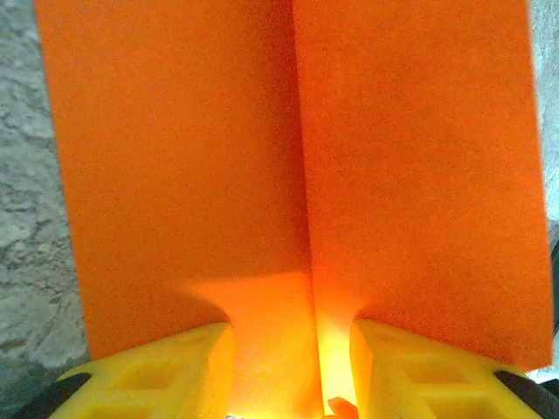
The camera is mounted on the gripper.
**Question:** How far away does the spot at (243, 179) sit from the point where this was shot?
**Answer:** 0.078m.

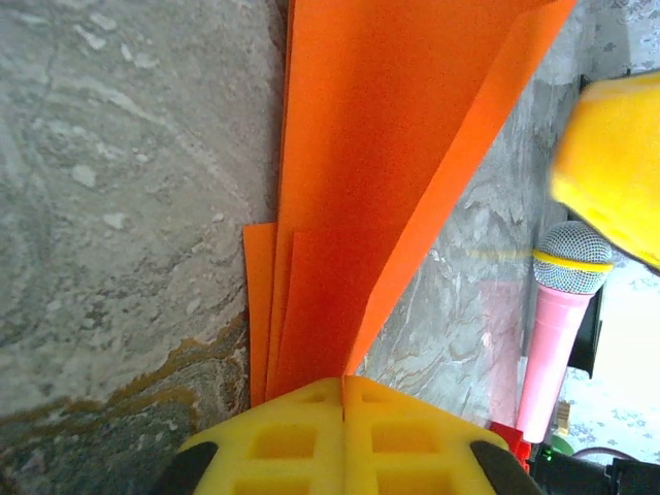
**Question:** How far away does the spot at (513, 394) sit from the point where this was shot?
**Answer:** 0.313m.

